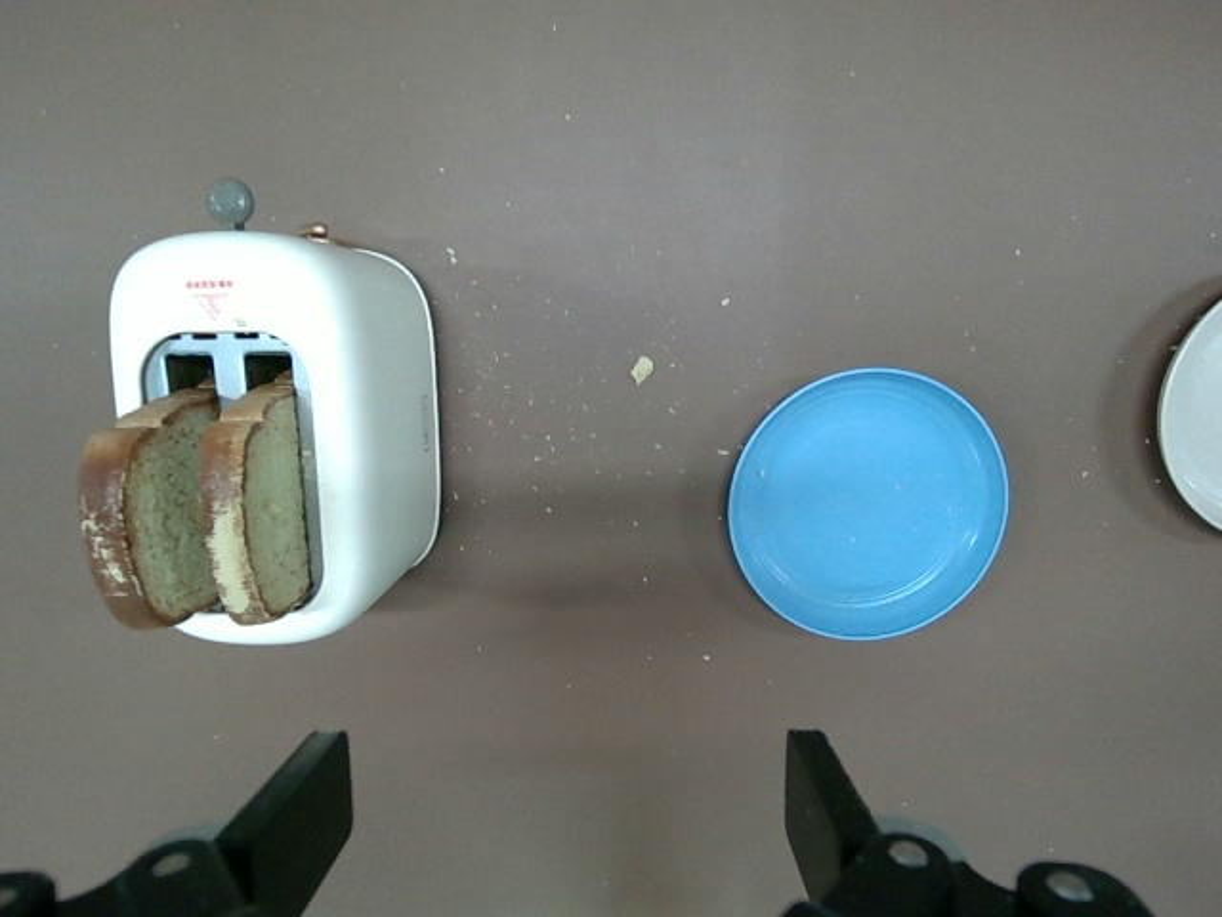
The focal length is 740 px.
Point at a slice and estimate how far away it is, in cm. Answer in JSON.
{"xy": [142, 514], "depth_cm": 32.7}
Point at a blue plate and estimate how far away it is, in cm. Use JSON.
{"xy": [871, 488], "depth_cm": 53.7}
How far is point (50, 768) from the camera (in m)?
0.60
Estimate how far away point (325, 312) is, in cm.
37.3
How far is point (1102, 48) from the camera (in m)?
0.48
